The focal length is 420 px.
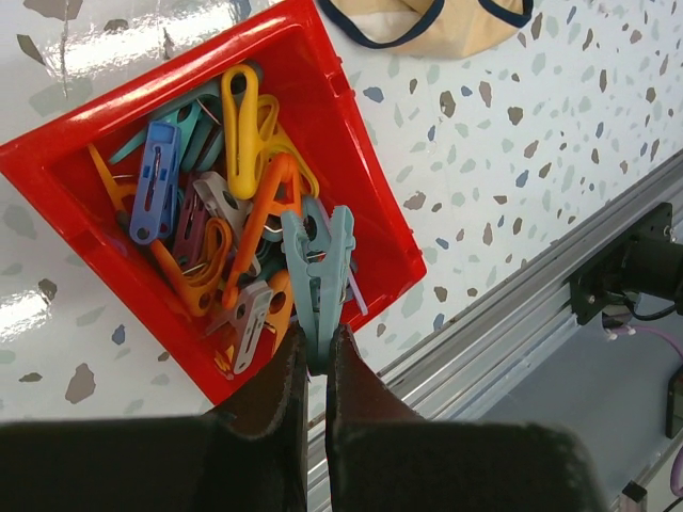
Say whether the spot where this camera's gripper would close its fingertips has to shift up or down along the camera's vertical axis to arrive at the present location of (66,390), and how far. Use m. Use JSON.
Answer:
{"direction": "down", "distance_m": 0.044}

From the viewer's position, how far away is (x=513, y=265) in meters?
0.39

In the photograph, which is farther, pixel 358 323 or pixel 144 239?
pixel 358 323

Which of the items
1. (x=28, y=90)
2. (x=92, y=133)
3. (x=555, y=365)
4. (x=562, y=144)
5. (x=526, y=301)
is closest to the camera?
(x=92, y=133)

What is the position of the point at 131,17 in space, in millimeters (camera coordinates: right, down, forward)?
(-100, -112, 190)

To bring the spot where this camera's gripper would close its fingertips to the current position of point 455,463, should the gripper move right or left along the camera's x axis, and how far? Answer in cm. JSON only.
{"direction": "right", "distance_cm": 1.6}

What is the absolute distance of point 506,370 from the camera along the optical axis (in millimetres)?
426

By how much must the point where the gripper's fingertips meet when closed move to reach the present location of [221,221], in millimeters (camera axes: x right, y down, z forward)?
(-51, -42, 45)

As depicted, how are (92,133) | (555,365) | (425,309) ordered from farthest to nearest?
(555,365), (425,309), (92,133)

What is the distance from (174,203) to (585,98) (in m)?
0.38

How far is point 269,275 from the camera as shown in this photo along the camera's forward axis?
0.21m

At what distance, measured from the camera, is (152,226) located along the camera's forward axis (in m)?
0.18

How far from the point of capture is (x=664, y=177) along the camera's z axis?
1.676 feet

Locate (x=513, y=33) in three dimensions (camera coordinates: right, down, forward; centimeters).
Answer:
(11.9, -16.2, 29.5)

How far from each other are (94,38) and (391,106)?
169mm

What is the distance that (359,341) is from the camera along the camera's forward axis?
313 millimetres

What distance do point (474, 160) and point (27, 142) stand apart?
288 mm

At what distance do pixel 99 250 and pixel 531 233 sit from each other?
0.36 meters

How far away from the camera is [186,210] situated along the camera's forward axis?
7.81 inches

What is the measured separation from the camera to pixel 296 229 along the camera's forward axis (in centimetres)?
13.8

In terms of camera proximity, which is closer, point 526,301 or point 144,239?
point 144,239

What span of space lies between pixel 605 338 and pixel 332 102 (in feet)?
1.68

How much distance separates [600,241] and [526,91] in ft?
0.72

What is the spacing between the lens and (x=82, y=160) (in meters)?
0.18

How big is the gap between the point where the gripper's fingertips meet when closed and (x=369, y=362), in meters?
0.19

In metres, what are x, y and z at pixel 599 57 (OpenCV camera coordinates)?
(0.232, -0.187, 0.381)

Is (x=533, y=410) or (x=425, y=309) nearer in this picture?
(x=425, y=309)
